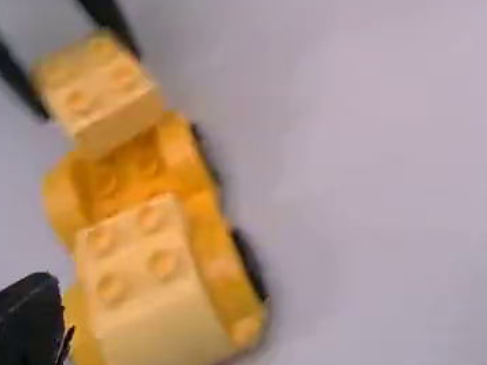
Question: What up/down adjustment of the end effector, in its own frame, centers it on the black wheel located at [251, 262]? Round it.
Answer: You'd move 6 cm down.

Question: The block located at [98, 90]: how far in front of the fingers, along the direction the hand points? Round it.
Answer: Roughly 9 cm.

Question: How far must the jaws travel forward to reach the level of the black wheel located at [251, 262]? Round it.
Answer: Roughly 7 cm ahead of the tips.

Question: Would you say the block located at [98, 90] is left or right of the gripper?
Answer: Easy: left.

